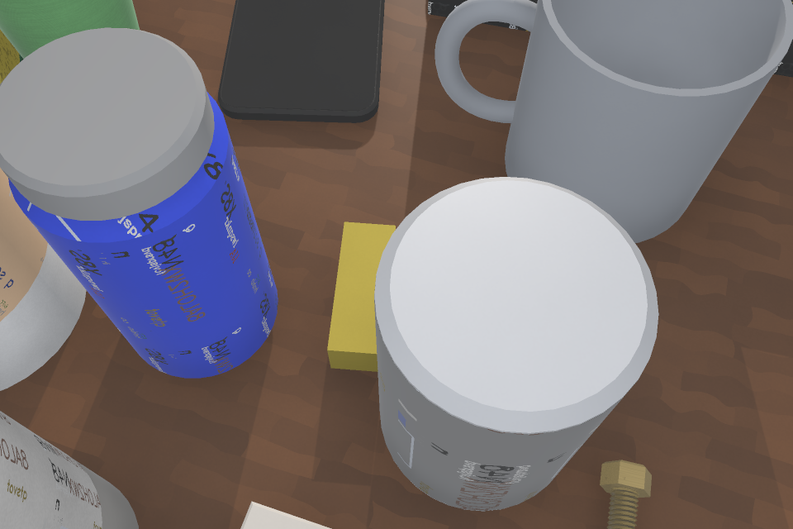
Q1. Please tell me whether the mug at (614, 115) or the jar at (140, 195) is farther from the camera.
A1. The mug

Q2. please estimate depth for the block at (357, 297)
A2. 11.5 in

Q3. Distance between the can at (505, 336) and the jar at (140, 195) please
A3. 3.9 in

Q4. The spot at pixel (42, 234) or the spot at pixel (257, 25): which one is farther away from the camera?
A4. The spot at pixel (257, 25)

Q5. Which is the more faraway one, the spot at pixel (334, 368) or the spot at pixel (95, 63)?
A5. The spot at pixel (334, 368)

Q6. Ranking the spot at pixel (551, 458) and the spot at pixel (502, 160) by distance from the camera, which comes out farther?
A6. The spot at pixel (502, 160)

